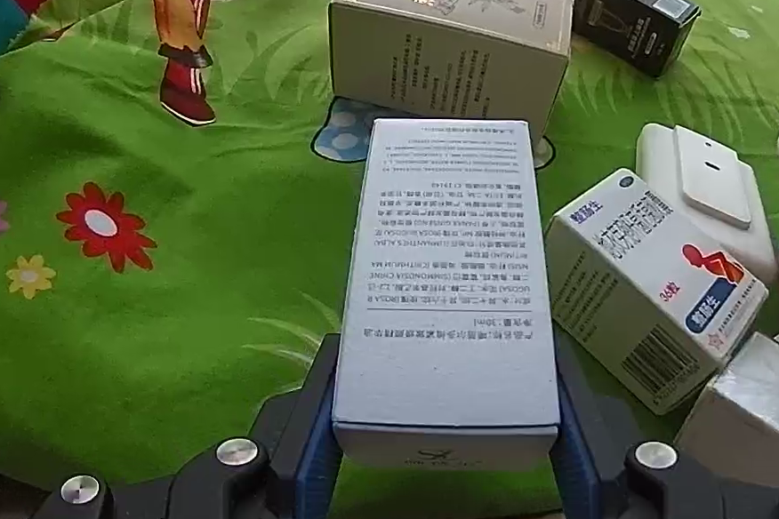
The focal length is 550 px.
If someone accidentally deleted half the image and the black box at [632, 17] survived, which half went, right or left?
(A) left
(B) right
Answer: A
Someone facing the camera is told to glance toward the green cartoon-print cloth at [143, 165]. With 12 o'clock straight ahead, should they glance nearer 9 o'clock or 3 o'clock?
(A) 9 o'clock
(B) 3 o'clock
Answer: B
